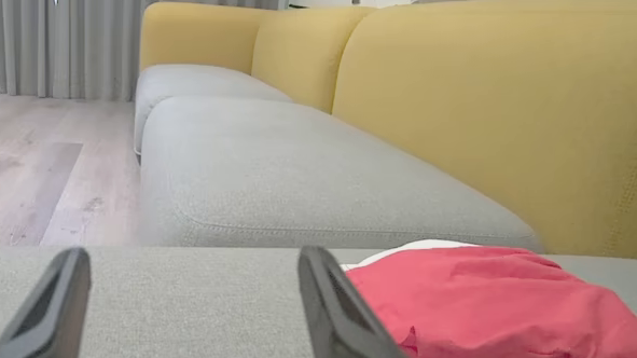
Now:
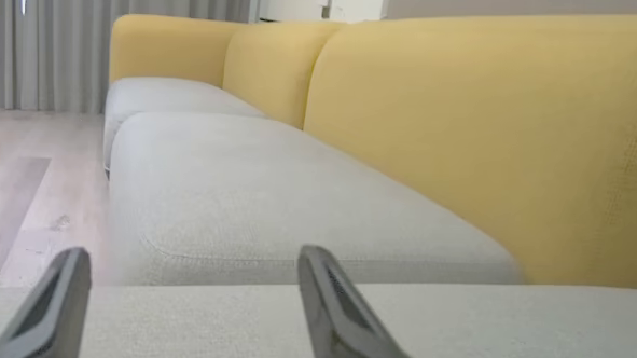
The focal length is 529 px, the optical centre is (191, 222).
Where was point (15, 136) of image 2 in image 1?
[49, 123]
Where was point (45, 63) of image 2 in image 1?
[77, 51]
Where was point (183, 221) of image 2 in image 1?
[214, 194]
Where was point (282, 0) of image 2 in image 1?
out of view
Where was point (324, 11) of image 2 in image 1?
out of view
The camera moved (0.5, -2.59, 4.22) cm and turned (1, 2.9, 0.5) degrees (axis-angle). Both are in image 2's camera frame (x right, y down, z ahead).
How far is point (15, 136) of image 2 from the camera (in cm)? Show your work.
Match in image 1: (49, 123)
Lens distortion: small
Corrected for the turn = (49, 123) rotated by (-1, -2.9, -0.5) degrees = (20, 132)
Parallax in x = 20 - 15 = 5 px, too small to triangulate
Estimated depth ≈ 272.6 cm
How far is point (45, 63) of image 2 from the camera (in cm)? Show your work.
Match in image 1: (77, 51)
Lens distortion: small
Corrected for the turn = (77, 51) rotated by (-1, -2.9, -0.5) degrees = (48, 60)
Parallax in x = 48 - 45 = 3 px, too small to triangulate
Estimated depth ≈ 348.8 cm
